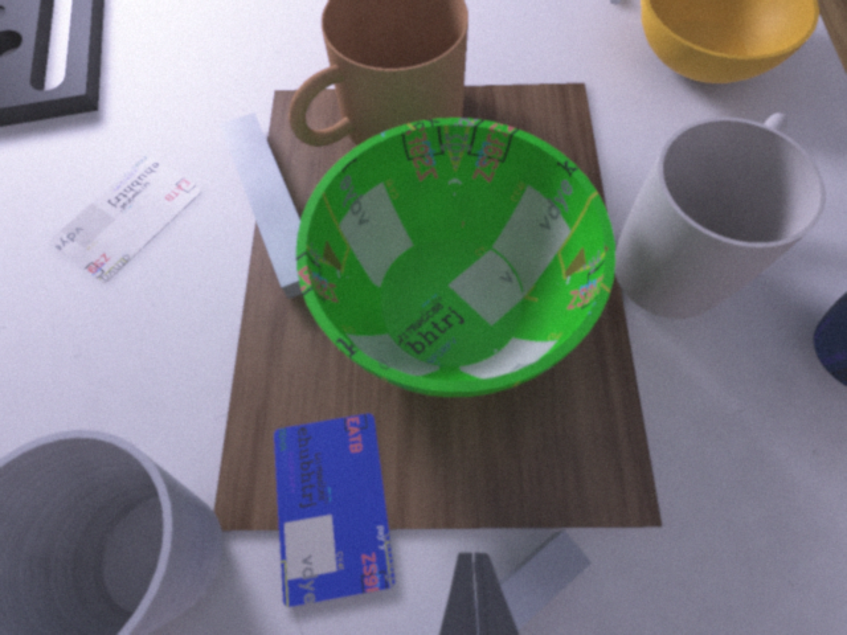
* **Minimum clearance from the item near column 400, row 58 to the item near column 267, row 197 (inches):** 0.9
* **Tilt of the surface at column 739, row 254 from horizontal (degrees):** 90
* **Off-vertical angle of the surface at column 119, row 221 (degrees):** 90
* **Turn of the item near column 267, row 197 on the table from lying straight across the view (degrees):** 66
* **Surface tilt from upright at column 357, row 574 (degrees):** 90
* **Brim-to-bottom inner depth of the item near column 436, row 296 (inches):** 2.6
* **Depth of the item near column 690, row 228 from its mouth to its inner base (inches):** 3.2
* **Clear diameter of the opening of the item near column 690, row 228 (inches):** 2.7
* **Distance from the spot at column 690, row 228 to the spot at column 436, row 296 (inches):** 5.4
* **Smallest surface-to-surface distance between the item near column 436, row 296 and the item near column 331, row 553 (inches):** 1.2
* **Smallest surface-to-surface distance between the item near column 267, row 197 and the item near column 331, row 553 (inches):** 3.0
